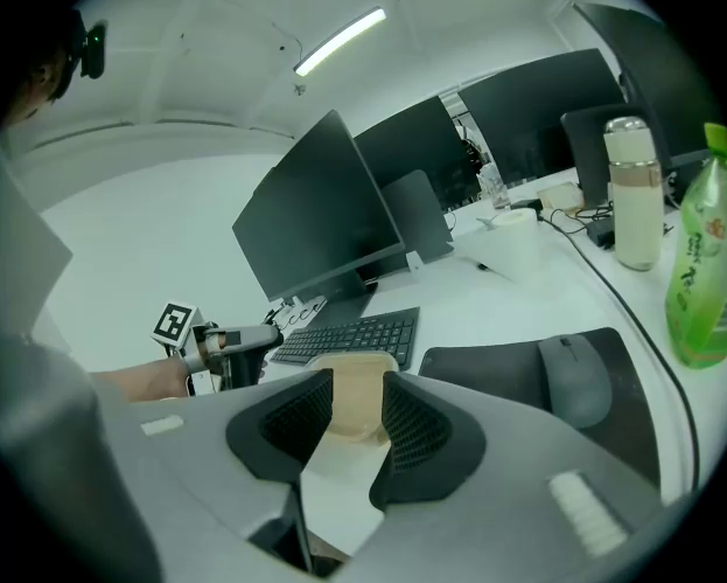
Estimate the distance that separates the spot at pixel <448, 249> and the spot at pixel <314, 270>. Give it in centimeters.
About 36.2 centimeters apart.

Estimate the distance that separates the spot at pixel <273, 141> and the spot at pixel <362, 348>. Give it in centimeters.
About 340.1 centimeters apart.

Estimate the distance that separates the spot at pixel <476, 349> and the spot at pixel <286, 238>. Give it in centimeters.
About 47.4 centimeters apart.

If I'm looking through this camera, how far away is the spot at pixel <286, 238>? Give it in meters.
Estimated at 0.436 meters.

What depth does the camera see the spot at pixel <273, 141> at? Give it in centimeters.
Roughly 212.3 centimeters from the viewpoint.

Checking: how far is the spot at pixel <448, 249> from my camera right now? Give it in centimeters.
Close to 44.4 centimeters.

